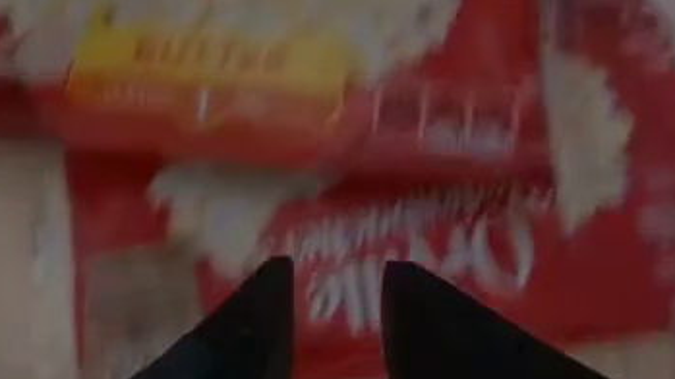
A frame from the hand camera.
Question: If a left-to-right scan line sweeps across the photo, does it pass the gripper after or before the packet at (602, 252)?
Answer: before

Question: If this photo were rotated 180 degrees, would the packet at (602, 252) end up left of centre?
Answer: yes

